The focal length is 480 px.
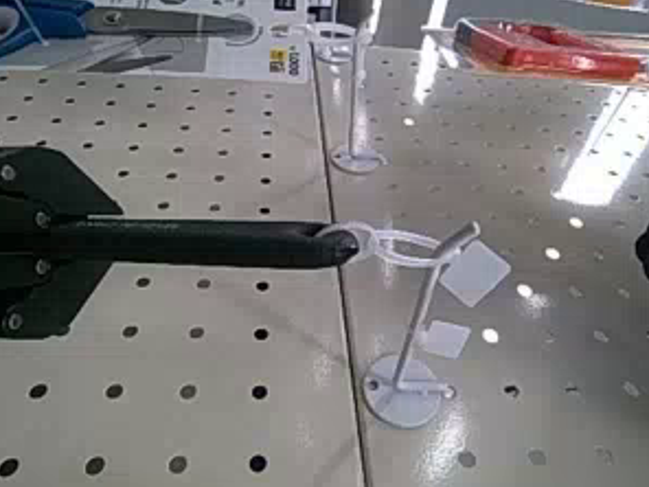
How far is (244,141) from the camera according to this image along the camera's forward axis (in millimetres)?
328

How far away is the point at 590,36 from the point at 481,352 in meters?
0.251

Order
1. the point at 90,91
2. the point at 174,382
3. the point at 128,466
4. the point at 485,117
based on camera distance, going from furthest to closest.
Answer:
the point at 485,117 > the point at 90,91 > the point at 174,382 > the point at 128,466

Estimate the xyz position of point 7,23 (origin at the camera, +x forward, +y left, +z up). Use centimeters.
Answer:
(23.4, 16.1, 11.2)

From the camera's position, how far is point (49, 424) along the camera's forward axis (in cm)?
17.6

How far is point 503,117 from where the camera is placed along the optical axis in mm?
398

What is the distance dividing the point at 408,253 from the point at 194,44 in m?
0.160

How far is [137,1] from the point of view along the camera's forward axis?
0.842 feet

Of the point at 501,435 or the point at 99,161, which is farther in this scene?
the point at 99,161

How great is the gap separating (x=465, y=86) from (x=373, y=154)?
0.163 metres

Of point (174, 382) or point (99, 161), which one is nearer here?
point (174, 382)

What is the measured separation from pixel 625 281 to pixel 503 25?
18.7 centimetres

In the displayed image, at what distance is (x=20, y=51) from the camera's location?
23.2 cm

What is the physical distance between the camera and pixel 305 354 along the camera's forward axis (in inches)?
8.36

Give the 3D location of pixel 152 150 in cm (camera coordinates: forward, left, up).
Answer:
(30.8, 11.3, 6.1)

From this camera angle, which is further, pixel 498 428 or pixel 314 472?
pixel 498 428

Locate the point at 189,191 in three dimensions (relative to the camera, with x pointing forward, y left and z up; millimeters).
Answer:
(282, 81, 31)

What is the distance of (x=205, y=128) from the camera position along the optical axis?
1.097 feet

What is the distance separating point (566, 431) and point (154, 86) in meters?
0.356

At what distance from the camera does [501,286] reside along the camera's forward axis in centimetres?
25.8

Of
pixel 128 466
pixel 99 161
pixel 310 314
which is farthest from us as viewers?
pixel 99 161

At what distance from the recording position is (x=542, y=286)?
26.2 cm

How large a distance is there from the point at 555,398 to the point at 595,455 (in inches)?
1.02
